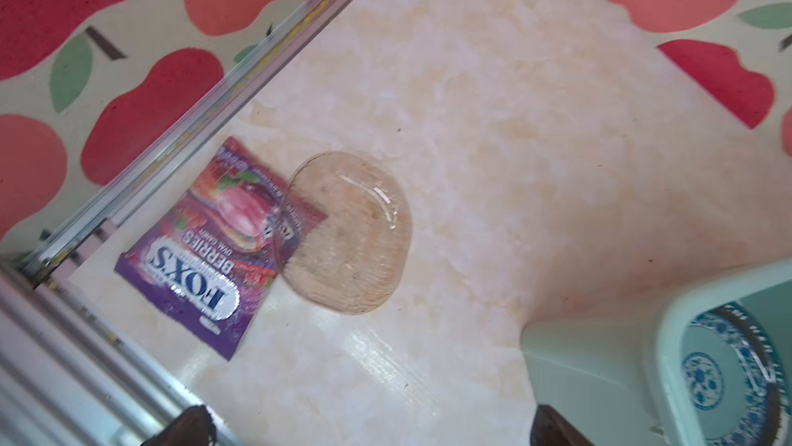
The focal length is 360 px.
**Question:** Is the candy bag at pixel 201,265 to the right of the patterned plate at pixel 732,367 or to the left of it, in the image?
**Answer:** Left.

**Question:** If a person carried the patterned plate at pixel 732,367 to the plastic bin at pixel 604,358, would they be moving it farther from the camera or closer to the camera?
**Answer:** Closer.

**Question:** Considering the gripper fingers open to 0.05 m, is the candy bag at pixel 201,265 too wide to fit between them?
**Answer:** Yes.

**Question:** The patterned plate at pixel 732,367 doesn't move. Which way, right or left, does the plastic bin at pixel 604,358 need to travel in the image to reach it?
**Answer:** Right.

